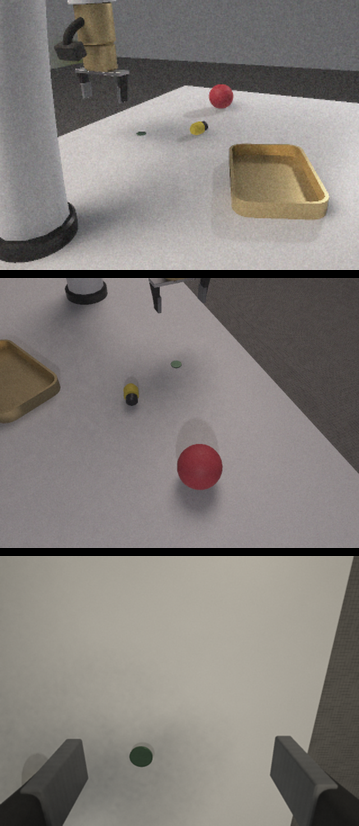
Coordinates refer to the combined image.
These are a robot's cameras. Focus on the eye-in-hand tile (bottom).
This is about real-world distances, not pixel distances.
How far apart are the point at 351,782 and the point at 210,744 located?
1.209 metres

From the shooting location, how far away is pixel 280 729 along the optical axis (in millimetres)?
178

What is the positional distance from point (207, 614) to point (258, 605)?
1.35 inches

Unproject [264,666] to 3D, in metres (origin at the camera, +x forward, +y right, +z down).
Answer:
(0.161, 0.061, -0.018)

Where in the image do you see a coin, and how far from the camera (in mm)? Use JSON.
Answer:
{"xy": [141, 756], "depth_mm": 183}

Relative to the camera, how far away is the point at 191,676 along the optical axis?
163mm

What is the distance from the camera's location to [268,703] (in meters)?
0.171

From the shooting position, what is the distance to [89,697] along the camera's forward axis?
16.8 cm

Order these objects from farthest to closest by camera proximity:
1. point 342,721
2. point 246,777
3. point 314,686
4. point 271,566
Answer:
point 342,721
point 246,777
point 314,686
point 271,566

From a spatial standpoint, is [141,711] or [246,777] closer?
[141,711]

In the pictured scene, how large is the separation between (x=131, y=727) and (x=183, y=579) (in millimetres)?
113

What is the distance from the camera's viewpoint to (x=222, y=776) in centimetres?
19.2

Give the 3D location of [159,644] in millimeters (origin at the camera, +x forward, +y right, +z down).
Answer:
(156, -14, -32)

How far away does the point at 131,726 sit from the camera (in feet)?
0.578

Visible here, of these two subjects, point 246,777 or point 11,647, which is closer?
point 11,647

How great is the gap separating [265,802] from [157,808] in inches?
3.84

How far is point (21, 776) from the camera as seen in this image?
0.191 meters

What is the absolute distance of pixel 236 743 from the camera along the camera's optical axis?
18.2 cm
